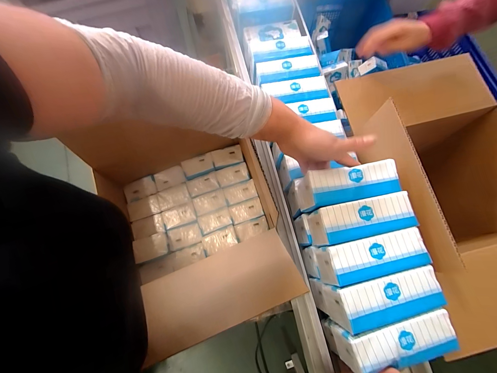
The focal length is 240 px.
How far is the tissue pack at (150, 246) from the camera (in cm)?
60.7
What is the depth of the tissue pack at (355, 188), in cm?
39.5
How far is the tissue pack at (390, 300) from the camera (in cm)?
35.5
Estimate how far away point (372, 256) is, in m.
0.342
